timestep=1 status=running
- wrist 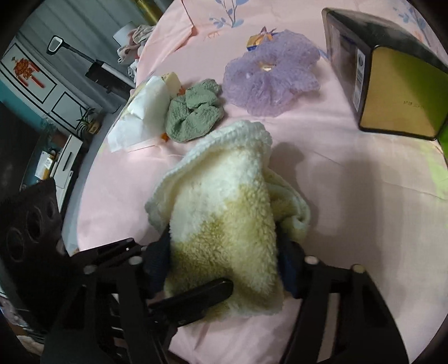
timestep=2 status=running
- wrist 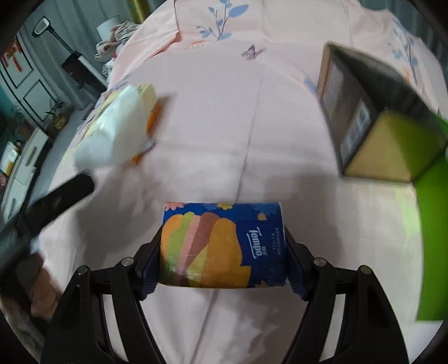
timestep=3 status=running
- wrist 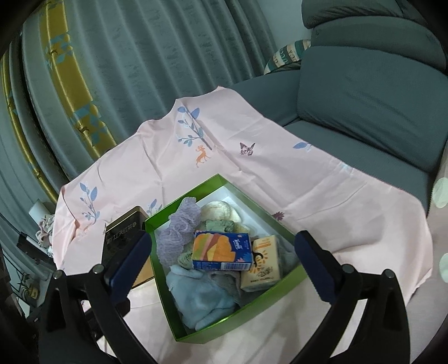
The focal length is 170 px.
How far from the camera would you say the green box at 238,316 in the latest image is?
15.6cm
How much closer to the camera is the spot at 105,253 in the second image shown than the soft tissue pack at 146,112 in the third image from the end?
4.2cm
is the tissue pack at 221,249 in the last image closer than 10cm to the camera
no
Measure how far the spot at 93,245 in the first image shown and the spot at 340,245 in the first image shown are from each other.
31.6cm
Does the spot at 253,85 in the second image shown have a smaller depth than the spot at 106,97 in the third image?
yes
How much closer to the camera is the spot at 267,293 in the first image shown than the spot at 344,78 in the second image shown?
3.2cm
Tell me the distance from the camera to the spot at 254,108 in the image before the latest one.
20.8cm
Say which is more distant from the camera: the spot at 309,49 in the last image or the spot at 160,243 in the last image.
the spot at 309,49 in the last image
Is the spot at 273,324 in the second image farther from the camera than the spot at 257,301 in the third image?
no
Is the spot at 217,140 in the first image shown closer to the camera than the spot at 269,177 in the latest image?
yes
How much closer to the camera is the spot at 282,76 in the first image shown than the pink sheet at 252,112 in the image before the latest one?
6.5cm
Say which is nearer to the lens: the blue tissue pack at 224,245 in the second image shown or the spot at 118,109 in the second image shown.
the blue tissue pack at 224,245 in the second image shown
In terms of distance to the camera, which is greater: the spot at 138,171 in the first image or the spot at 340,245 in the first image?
the spot at 138,171 in the first image
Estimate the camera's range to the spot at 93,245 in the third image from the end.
20.4cm
